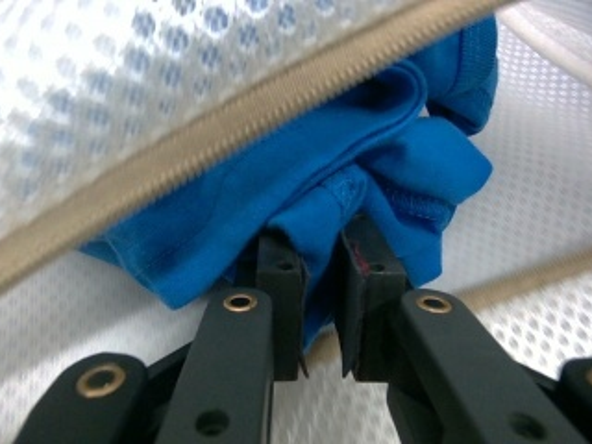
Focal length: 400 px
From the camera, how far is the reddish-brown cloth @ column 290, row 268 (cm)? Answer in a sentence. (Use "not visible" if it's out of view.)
not visible
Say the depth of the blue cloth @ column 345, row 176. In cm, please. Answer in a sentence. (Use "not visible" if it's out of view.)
Its depth is about 9.2 cm.
